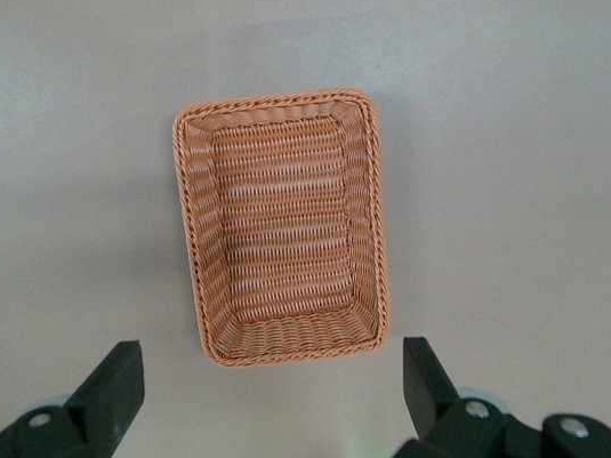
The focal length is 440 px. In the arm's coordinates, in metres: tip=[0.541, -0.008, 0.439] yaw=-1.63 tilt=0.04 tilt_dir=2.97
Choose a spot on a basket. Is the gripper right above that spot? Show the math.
Basket: at (279, 171)
Going straight down, the gripper lands at: (293, 180)
Gap right in the image ≈ -0.019 m
Gap up in the image ≈ 0.013 m
Image right, in the arm's axes = (cos(yaw), sin(yaw)) = (cos(-1.63), sin(-1.63)) = (-0.059, -0.998)
Image up, in the arm's axes = (-sin(yaw), cos(yaw)) = (0.998, -0.059)
Move = gap right × image right + gap up × image up = -0.019 × (-0.059, -0.998) + 0.013 × (0.998, -0.059) = (0.014, 0.018) m
Target = tip + move = (0.541, -0.008) + (0.014, 0.018) = (0.555, 0.010) m
Length of the move = √(0.014² + 0.018²) = 0.023 m
Lined up (within 0.02 m)? 0.023 ≥ 0.02, so no
